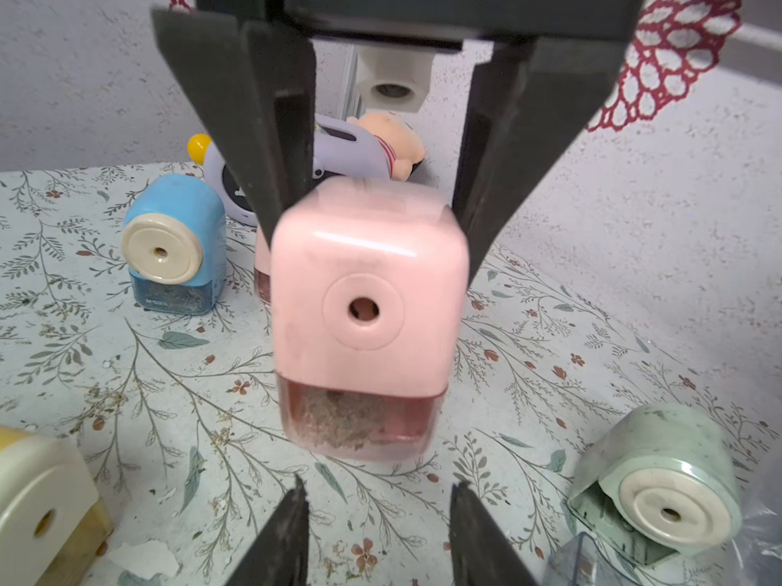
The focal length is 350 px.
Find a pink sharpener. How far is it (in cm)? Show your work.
Position in the image: (368, 244)
Endpoints: (271, 312), (458, 326)
Apparent size = √((458 - 271)² + (326 - 312)²) = 188 px
True size ≈ 5.0 cm
Depth = focal length × true size / apparent size = 350 × 5.0 / 188 = 9.3 cm
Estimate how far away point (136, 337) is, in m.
0.259
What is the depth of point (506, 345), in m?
0.372
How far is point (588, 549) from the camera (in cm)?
23.5
